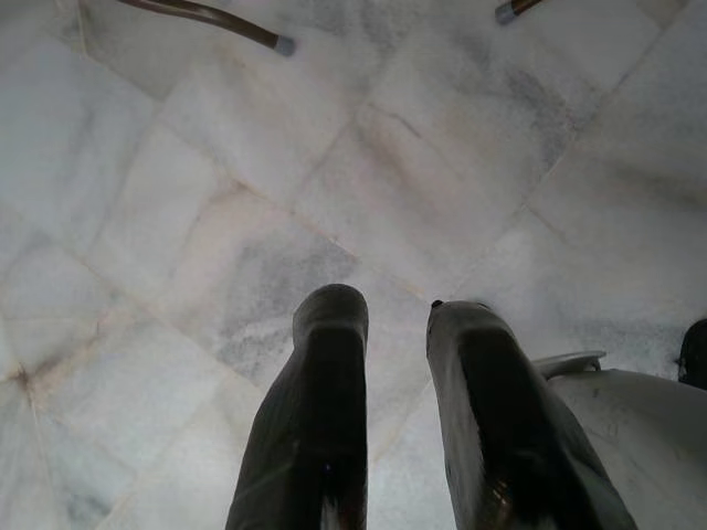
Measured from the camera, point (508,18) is 63.5 cm away.
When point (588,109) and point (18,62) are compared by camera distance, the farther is point (18,62).
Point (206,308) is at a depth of 69.8 cm.
